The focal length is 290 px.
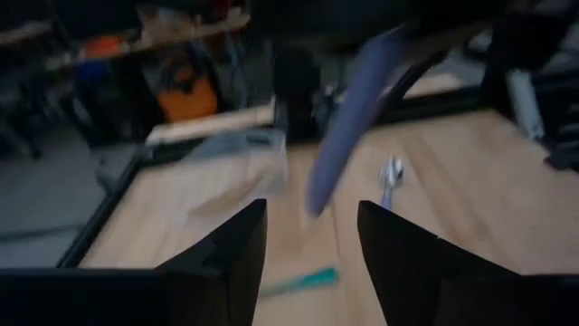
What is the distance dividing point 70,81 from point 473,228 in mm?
3470

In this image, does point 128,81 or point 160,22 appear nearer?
point 160,22

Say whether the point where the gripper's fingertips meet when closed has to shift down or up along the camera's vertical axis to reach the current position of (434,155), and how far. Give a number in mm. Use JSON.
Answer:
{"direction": "up", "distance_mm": 37}

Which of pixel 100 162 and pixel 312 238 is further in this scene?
pixel 100 162

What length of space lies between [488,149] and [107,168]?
269.8 centimetres

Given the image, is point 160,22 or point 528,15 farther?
point 160,22

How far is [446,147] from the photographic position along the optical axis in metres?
0.48

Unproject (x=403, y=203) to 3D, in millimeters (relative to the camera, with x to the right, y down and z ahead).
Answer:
(154, 51, 405)

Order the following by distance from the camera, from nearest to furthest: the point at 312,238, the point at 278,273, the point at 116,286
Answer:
the point at 116,286 → the point at 278,273 → the point at 312,238

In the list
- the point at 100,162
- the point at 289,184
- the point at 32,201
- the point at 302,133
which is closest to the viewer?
the point at 289,184

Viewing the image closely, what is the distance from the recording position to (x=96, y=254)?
0.44m

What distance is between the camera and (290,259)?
1.203ft

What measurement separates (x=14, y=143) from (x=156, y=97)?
60.49 inches

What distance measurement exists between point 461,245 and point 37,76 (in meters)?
3.87

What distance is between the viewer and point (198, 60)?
106.85 inches

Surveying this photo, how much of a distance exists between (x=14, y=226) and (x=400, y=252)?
277.0 cm

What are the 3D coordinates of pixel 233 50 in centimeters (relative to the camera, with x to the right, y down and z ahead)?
(-55.6, -111.5, 281.4)

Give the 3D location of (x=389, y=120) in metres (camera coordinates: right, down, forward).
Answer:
(0.191, -0.088, 0.571)

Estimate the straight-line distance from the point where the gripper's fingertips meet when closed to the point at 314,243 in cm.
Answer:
28.2

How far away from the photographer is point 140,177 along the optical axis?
0.59 m

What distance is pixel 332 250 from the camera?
1.198 ft

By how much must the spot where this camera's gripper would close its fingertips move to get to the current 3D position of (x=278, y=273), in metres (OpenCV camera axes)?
(-0.026, 0.110, 0.245)

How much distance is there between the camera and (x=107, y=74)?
270.4 centimetres

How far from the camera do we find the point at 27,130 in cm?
313.7

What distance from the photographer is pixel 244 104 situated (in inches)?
106.07

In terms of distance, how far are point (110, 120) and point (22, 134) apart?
1.16 meters

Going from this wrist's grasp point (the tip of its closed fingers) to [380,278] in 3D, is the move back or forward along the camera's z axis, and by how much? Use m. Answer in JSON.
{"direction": "back", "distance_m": 0.022}
